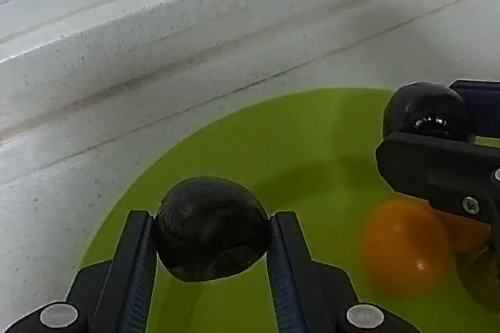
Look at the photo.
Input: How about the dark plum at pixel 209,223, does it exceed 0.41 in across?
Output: Yes.
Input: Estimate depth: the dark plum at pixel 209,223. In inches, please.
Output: 4.1 in.
